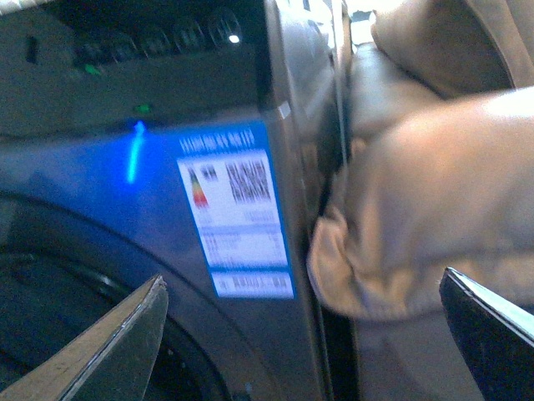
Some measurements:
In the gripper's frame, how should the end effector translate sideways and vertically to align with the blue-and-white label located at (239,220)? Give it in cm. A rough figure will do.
Left by 3 cm; down by 6 cm
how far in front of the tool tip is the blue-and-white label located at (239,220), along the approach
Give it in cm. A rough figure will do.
12 cm
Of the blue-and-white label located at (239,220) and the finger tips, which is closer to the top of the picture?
The blue-and-white label located at (239,220)
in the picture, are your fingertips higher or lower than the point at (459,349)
Higher
